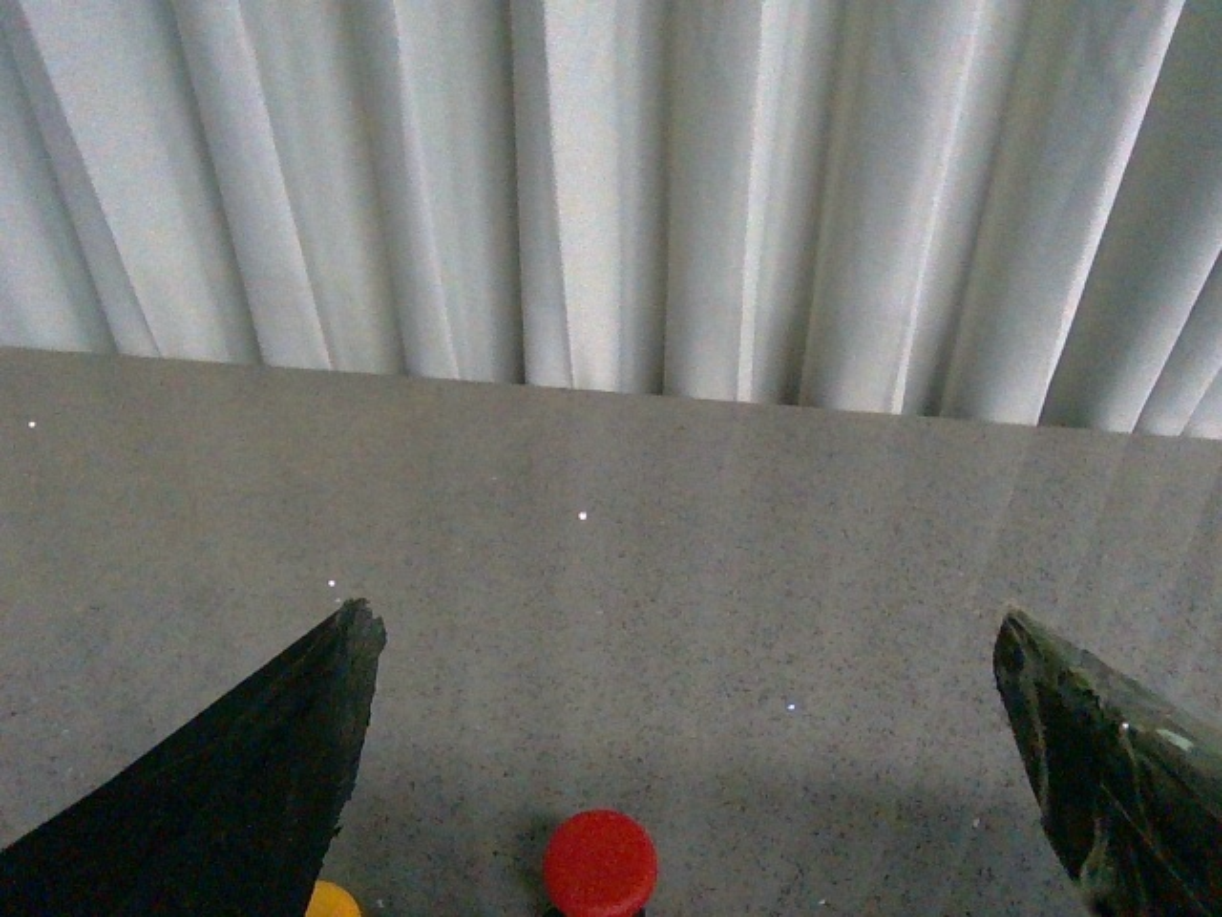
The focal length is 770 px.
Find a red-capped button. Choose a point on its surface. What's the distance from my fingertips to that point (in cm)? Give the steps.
Where the fingertips would meet: at (677, 630), depth ≈ 10.2 cm
Red-capped button: at (602, 866), depth ≈ 25.0 cm
Ahead = object depth - fingertip depth = 25.0 - 10.2 = 14.8 cm
Right of the fingertips ≈ -1.1 cm
Down from the fingertips ≈ 10.9 cm
Distance = √(ahead² + right² + down²) = √(14.8² + (-1.1)² + 10.9²) = 18.4 cm
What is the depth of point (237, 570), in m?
0.488
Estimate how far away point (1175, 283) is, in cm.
56.1
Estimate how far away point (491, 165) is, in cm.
61.2
